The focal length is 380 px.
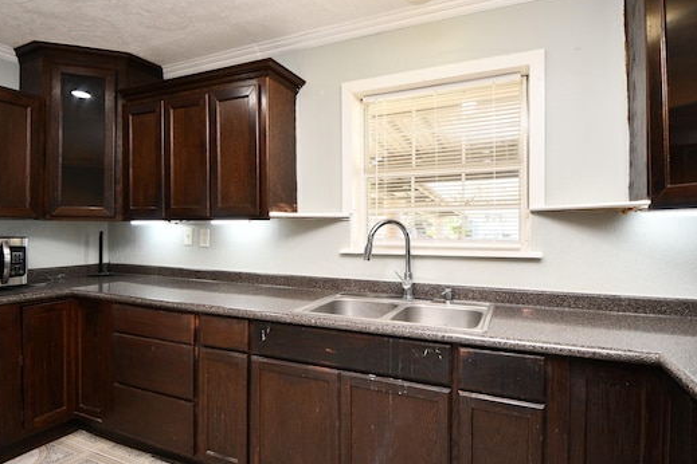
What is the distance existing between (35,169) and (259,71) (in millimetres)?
1654

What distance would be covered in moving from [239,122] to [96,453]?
2.08 m

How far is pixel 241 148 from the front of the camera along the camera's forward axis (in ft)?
7.34

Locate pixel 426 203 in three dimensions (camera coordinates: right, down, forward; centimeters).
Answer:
(45, -17, 222)

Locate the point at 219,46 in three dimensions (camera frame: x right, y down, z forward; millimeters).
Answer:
(-868, -1258, 2585)

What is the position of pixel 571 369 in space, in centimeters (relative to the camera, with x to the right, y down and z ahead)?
(77, 47, 132)

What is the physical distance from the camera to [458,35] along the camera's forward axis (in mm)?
2041

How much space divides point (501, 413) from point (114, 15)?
2816 millimetres

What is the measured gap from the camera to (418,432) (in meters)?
1.52

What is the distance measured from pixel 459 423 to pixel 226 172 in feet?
5.84

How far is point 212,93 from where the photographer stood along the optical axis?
7.56 ft

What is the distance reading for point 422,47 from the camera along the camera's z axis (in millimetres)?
2122

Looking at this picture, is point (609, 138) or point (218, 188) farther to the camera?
point (218, 188)

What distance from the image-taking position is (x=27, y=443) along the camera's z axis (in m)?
2.30

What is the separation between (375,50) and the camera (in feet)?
7.37

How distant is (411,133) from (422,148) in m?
0.11

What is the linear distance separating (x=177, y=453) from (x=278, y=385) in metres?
0.82

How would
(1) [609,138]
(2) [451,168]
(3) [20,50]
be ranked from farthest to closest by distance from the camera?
(3) [20,50], (2) [451,168], (1) [609,138]

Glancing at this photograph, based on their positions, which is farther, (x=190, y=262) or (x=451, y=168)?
(x=190, y=262)

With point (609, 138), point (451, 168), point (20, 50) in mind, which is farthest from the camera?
point (20, 50)

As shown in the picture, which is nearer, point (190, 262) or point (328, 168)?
point (328, 168)

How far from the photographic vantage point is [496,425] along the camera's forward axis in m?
1.41

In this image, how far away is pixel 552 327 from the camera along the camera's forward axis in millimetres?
1496
